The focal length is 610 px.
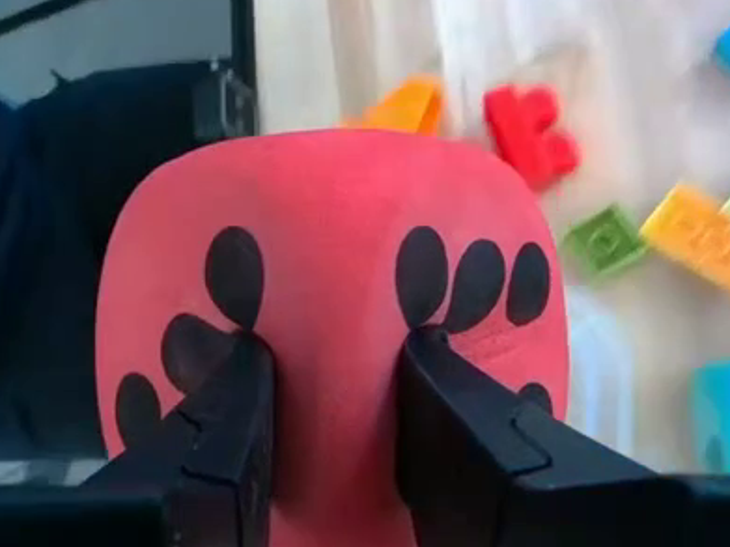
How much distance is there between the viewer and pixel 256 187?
9.6cm

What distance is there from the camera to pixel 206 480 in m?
0.058

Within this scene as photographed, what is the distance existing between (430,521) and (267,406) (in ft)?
0.089

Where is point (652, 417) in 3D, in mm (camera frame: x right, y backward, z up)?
(151, -346, -76)

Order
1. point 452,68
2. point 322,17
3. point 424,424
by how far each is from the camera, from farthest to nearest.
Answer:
point 322,17 > point 452,68 > point 424,424

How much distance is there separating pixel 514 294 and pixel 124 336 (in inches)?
3.05

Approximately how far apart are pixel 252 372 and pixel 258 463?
0.049ft

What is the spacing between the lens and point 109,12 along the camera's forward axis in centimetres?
163.7

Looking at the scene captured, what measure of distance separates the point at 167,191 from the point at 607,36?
0.363 metres

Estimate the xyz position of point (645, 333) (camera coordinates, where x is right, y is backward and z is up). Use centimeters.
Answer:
(15.1, -35.4, -3.2)

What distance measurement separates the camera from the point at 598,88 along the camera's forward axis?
1.274 feet

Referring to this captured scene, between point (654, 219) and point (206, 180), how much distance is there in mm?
299

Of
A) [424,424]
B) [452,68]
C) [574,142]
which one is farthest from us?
[452,68]

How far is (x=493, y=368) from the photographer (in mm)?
121

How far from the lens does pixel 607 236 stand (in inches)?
13.71

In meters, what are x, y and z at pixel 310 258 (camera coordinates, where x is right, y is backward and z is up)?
(-0.008, -0.091, 0.002)

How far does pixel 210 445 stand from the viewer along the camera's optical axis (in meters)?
0.065

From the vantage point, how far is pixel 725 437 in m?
0.311

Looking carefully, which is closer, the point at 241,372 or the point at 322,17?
the point at 241,372

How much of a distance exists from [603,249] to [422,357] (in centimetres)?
28.6

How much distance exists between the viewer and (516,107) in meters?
0.368

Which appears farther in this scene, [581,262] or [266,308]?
[581,262]

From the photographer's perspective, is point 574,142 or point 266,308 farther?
point 574,142
